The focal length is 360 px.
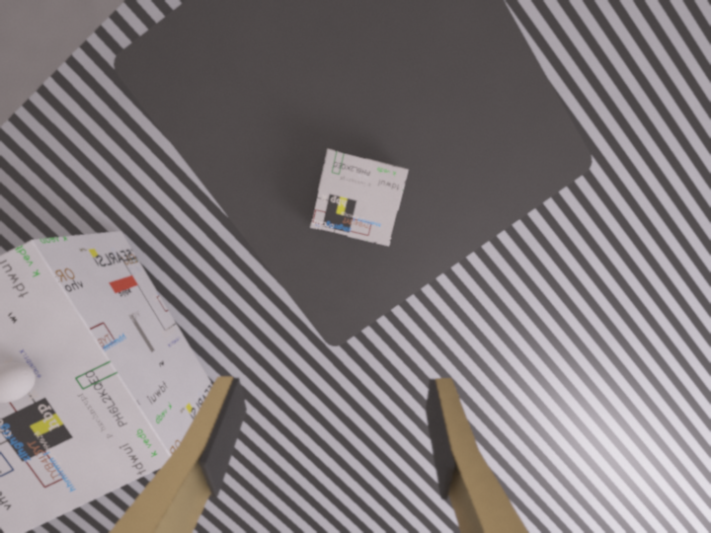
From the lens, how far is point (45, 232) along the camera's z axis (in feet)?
1.057

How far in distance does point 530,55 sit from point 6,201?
1.596ft

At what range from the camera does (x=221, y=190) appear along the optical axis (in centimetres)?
32.4

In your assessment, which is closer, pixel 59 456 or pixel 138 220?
pixel 59 456

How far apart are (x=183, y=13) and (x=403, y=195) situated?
243mm

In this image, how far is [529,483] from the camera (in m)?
0.389

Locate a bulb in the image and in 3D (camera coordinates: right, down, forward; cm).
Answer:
(15, 381), at (-21.4, 7.2, 22.4)

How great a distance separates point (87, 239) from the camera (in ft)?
0.913

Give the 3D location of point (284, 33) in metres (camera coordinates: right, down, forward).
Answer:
(-0.061, -0.201, 0.307)

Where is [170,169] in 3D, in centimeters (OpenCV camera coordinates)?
(-16.6, -8.7, 31.9)

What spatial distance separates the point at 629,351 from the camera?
14.61 inches

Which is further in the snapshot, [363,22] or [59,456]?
[363,22]

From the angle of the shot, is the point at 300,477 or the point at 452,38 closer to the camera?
the point at 452,38

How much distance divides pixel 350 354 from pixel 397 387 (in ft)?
0.198

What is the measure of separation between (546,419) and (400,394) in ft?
0.528

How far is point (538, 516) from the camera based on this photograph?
0.397 metres

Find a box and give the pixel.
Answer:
(358, 197)

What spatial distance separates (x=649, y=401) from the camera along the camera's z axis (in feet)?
1.251

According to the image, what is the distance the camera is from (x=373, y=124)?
0.322 metres
